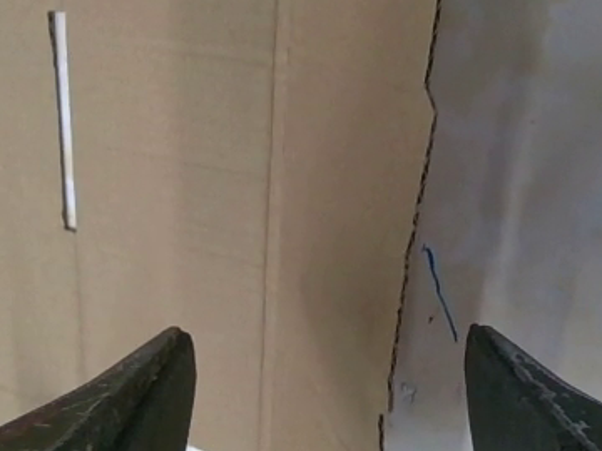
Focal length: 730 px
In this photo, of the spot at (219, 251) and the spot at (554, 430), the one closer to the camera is the spot at (554, 430).
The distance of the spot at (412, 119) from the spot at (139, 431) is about 0.088 m.
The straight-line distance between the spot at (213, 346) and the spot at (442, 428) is 0.066 m.
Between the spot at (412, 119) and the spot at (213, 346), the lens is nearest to the spot at (412, 119).
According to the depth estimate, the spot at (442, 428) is 0.178 m from the camera.
